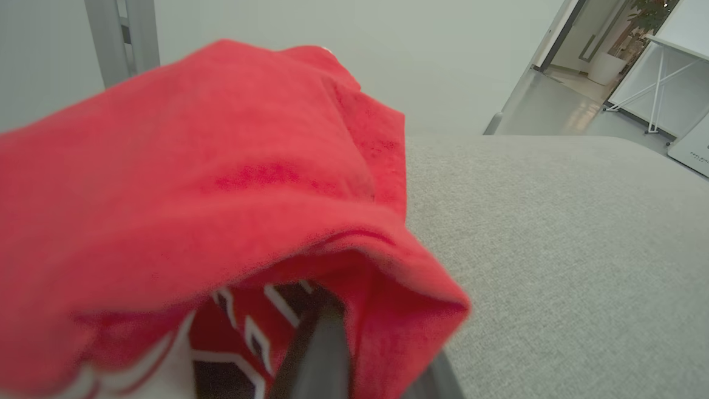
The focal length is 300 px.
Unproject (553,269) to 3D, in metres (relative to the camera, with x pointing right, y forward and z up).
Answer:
(0.143, 0.212, -0.051)

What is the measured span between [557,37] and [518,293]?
406.4 centimetres

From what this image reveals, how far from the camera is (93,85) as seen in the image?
0.423 metres

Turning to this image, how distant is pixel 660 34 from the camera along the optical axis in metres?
2.423

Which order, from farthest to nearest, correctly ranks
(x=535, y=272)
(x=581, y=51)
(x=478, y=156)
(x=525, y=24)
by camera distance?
(x=581, y=51), (x=525, y=24), (x=478, y=156), (x=535, y=272)

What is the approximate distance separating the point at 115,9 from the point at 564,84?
419.3cm

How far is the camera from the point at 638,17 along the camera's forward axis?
330.8 centimetres

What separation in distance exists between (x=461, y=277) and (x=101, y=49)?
1.777 feet

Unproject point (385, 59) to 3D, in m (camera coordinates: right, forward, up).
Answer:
(0.066, 0.630, 0.299)

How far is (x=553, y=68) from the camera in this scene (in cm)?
353.0

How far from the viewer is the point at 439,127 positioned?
34.11 inches

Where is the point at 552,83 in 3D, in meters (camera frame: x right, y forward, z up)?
(2.195, 3.228, 1.285)

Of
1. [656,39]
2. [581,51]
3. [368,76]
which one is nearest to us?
[368,76]

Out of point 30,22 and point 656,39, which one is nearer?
point 30,22

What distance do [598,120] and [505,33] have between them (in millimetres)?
2565

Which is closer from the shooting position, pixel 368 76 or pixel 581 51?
pixel 368 76

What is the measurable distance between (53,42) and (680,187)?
36.06 inches

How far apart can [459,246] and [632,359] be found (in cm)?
11.8

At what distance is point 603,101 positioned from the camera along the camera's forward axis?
3.066m

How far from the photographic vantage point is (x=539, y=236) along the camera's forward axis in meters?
0.239

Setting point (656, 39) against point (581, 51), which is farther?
point (581, 51)

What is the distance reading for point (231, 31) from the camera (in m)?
0.465

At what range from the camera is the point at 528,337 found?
0.165 meters
